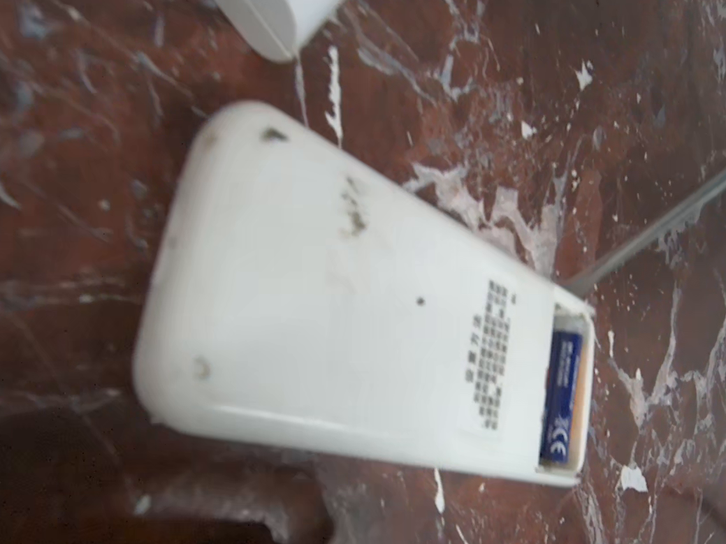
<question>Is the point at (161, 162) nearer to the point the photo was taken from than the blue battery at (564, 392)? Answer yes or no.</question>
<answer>Yes</answer>
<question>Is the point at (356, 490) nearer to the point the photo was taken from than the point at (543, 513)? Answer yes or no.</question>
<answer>Yes</answer>
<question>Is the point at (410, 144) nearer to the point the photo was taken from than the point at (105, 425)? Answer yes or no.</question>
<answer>No</answer>
